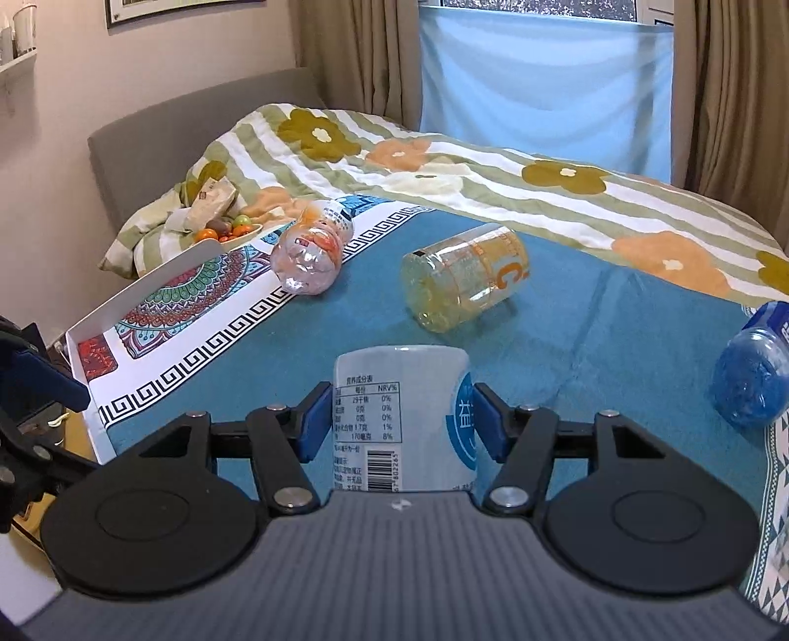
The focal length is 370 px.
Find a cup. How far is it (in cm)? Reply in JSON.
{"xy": [404, 412], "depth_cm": 11.4}
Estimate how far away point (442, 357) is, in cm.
12.0
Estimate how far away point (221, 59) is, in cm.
115.7
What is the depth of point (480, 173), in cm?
100.6
